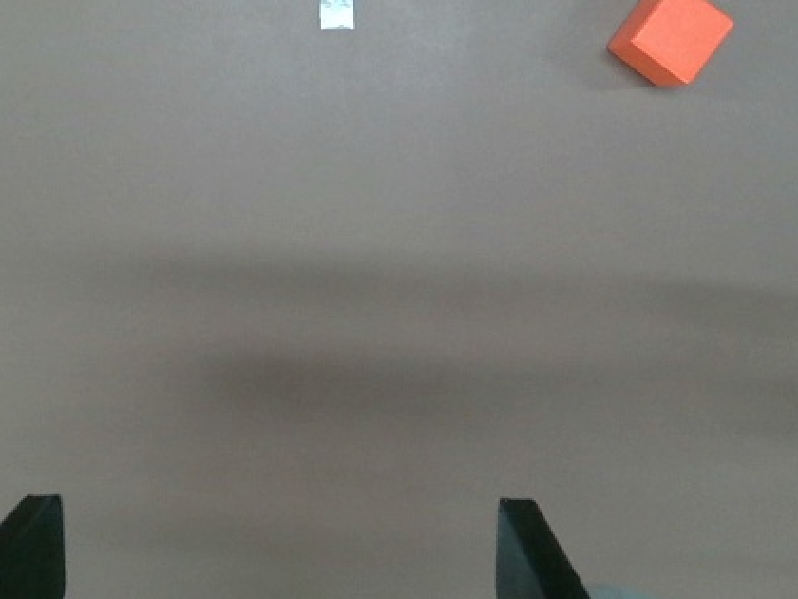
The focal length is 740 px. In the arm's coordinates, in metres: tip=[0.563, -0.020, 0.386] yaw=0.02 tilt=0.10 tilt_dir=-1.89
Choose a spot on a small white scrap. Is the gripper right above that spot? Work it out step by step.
Small white scrap: at (337, 6)
Going straight down, the gripper lands at: (332, 223)
Error right in the image ≈ 0.006 m
Error up in the image ≈ 0.157 m
Image right, in the arm's axes = (cos(yaw), sin(yaw)) = (cos(0.02), sin(0.02)) = (1.000, 0.020)
Image up, in the arm's axes = (-sin(yaw), cos(yaw)) = (-0.020, 1.000)
Move = error right × image right + error up × image up = 0.006 × (1.000, 0.020) + 0.157 × (-0.020, 1.000) = (0.003, 0.157) m
Goal = tip + move = (0.563, -0.020) + (0.003, 0.157) = (0.566, 0.137) m
Distance to move = √(0.003² + 0.157²) = 0.157 m
Lined up (within 0.02 m)? 0.157 ≥ 0.02, so no
